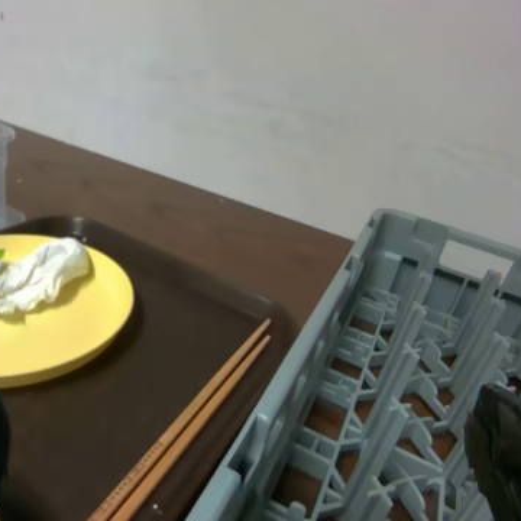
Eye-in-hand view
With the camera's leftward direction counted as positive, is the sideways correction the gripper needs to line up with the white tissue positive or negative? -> positive
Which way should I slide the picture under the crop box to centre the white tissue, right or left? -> right
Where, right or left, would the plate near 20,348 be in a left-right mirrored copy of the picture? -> right
